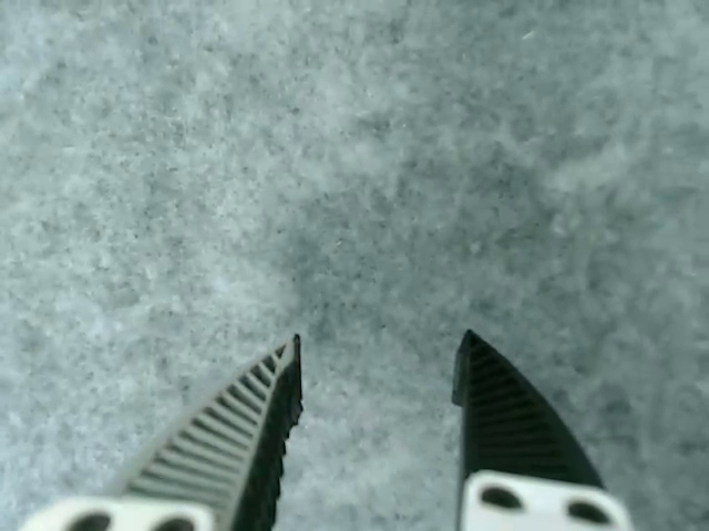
Input: How far away from the viewer does point (177, 281) sit (cm)?
Output: 14.7 cm
Input: Camera distance of point (114, 447) (cm)?
Output: 16.0 cm
Input: Tell me the distance from the viewpoint to point (206, 280). Answer in cm.
Output: 14.6 cm
Input: At what distance from the camera does point (58, 216) appear (cm)?
Output: 14.7 cm
